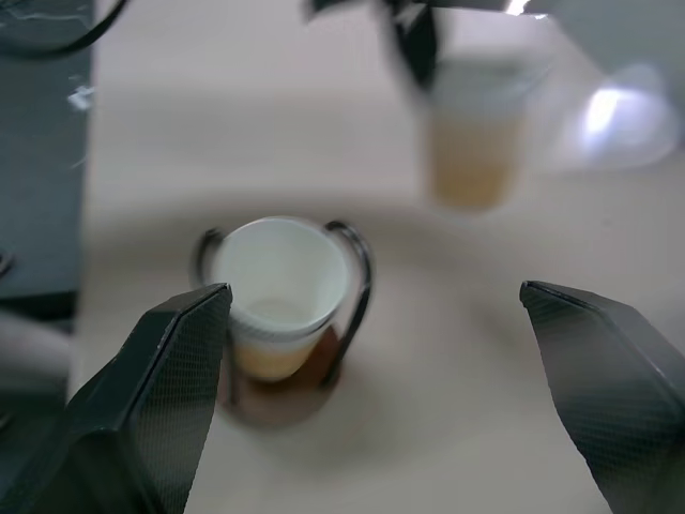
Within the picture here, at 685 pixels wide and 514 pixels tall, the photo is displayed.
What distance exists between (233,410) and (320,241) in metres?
0.133

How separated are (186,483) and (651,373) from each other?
0.255ft

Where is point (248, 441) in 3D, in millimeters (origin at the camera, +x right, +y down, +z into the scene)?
(-57, 120, 271)

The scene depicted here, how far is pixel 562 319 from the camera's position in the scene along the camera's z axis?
8.6cm

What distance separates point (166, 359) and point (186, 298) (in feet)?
0.071

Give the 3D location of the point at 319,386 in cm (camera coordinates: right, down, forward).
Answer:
(-1.2, 9.1, 29.7)

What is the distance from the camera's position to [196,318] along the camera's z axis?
0.080 m

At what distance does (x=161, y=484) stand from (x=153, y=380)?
1.7cm

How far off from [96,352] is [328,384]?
16.2cm

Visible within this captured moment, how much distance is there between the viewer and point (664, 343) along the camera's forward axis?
0.069 meters

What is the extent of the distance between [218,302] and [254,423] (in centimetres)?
21.0

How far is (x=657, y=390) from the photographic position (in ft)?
0.204

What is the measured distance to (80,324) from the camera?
30.1 cm

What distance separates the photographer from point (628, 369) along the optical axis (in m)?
0.067

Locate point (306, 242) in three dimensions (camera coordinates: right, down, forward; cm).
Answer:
(-1.7, -0.8, 23.3)

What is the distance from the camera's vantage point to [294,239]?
0.233 m

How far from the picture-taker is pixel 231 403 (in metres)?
0.279

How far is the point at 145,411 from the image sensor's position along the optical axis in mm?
60
